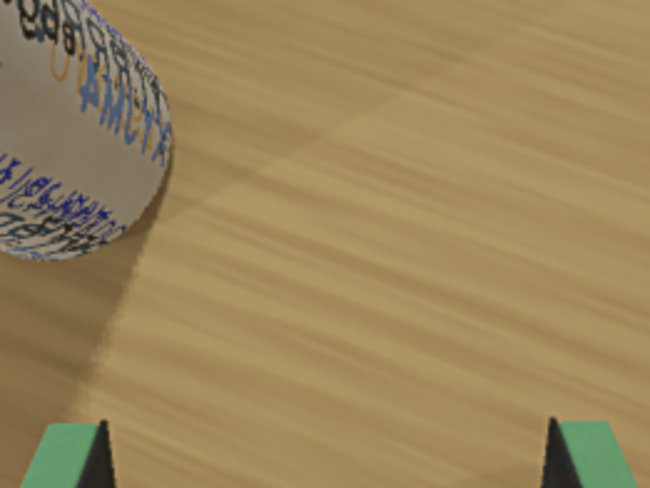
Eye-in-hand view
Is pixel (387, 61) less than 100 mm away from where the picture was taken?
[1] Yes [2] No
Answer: 2
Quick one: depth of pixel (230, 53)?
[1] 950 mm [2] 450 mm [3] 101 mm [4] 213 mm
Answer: 4
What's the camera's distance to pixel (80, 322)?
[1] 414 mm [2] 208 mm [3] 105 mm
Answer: 2
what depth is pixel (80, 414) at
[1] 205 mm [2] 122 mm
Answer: 1
